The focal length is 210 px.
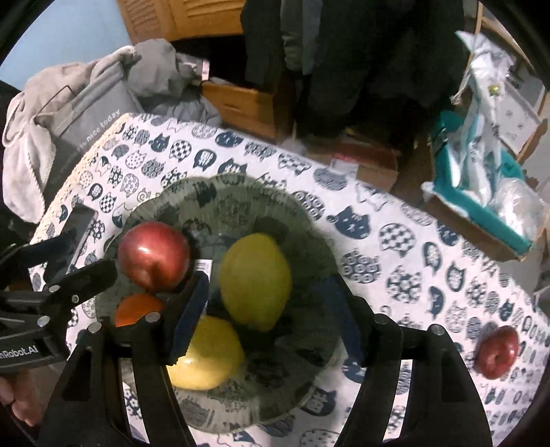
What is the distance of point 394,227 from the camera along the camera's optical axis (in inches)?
7.70

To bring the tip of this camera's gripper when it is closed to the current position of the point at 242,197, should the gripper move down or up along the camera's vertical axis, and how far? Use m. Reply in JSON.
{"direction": "up", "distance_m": 0.065}

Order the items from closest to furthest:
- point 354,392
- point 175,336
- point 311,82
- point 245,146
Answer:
point 175,336 < point 354,392 < point 245,146 < point 311,82

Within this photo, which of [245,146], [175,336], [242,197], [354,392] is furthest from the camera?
[245,146]

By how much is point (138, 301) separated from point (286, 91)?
667mm

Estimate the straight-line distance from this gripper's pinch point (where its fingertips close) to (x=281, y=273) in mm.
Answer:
30

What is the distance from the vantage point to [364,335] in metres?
0.062

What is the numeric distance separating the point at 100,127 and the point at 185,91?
1.358 ft

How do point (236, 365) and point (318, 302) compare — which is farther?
point (318, 302)

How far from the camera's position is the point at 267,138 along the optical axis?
0.745 meters

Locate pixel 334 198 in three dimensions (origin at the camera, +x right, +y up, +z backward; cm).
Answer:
(7.5, 2.6, -22.4)

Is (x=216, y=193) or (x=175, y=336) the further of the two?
(x=216, y=193)

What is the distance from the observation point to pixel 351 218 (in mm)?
215

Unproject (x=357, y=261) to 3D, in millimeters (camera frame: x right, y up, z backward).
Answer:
(90, -38, -192)

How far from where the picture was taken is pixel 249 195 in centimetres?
24.0

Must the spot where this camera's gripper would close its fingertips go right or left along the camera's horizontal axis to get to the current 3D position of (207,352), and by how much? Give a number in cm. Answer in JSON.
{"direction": "left", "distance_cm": 4.4}

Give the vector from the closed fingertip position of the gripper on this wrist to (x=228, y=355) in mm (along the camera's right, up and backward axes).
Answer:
(-30, -64, -8)

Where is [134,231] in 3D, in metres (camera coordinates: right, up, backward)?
(-0.123, -0.008, -0.171)

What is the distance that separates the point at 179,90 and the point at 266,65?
0.348 meters

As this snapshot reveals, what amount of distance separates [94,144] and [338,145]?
643 millimetres

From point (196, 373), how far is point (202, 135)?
291 millimetres

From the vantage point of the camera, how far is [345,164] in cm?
52.3

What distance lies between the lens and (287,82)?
413 millimetres

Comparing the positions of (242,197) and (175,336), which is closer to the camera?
(175,336)

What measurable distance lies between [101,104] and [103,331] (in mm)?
482

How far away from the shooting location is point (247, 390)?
15.6 centimetres

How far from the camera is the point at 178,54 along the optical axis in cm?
57.7
